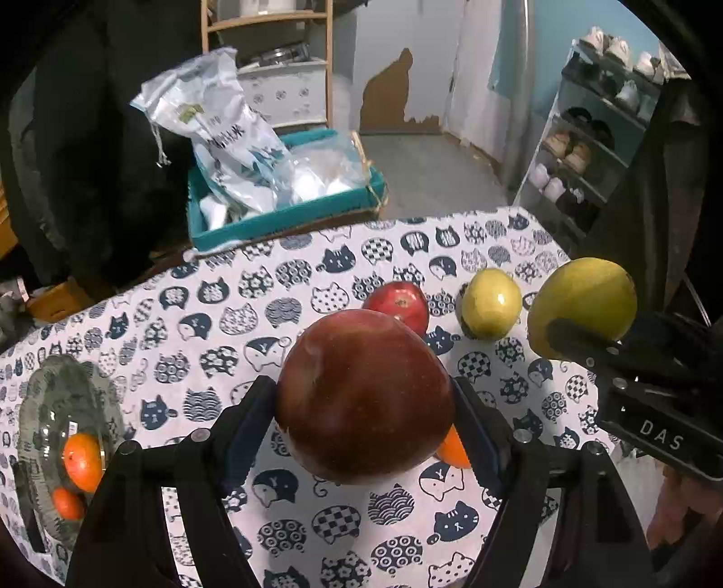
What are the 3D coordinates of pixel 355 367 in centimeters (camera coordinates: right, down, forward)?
(-0.1, 1.9, 8.2)

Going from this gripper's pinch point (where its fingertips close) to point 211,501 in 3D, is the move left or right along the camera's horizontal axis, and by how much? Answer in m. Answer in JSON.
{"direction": "left", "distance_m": 0.035}

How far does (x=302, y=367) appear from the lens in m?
0.092

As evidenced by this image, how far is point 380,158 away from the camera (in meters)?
1.262

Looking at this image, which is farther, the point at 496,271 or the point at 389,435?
the point at 496,271

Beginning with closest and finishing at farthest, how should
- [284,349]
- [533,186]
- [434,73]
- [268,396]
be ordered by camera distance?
[268,396] → [284,349] → [533,186] → [434,73]

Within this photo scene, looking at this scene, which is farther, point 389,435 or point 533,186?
point 533,186

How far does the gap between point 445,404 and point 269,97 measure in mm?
687

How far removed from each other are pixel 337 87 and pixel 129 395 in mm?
1067

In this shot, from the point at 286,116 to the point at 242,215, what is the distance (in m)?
0.302

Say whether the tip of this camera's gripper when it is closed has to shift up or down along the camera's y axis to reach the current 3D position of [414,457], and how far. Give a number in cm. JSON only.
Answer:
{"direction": "down", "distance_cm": 1.8}

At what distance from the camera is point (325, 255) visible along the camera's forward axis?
0.327m

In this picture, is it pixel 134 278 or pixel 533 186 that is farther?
pixel 533 186

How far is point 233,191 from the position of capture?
1.397 feet

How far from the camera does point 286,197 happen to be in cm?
45.2

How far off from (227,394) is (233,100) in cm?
51.5

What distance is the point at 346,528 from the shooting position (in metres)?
0.176

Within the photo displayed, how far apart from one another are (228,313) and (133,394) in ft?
0.485

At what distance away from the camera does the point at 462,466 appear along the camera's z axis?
0.630ft

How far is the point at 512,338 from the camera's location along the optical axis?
30.2cm

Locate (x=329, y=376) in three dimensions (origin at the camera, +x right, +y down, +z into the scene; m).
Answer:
(-0.009, 0.022, 0.083)

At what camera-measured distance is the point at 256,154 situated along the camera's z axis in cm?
42.9

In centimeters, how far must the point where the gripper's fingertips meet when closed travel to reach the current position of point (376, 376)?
5.1

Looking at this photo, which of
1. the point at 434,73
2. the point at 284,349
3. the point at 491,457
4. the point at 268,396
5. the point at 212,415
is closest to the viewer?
the point at 491,457

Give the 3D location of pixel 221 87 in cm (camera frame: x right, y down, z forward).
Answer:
(-25.7, -40.7, 34.9)

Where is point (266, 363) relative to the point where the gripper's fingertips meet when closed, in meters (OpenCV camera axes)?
(-0.092, 0.023, 0.130)

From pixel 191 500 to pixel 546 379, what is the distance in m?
0.347
